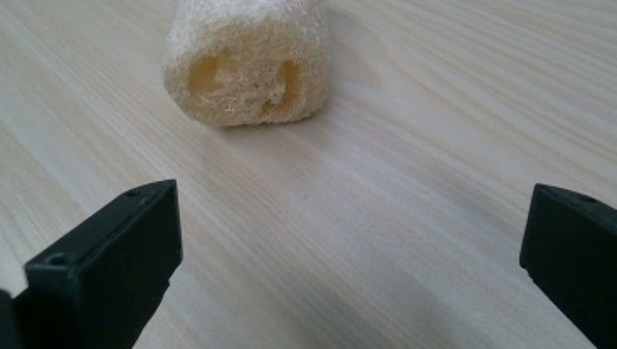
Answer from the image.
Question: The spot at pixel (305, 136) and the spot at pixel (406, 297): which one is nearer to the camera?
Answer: The spot at pixel (406, 297).

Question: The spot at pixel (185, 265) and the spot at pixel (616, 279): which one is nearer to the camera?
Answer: The spot at pixel (616, 279).

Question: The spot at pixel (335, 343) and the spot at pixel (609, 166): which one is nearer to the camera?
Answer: The spot at pixel (335, 343).

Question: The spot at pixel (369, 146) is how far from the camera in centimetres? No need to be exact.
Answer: 16 cm.

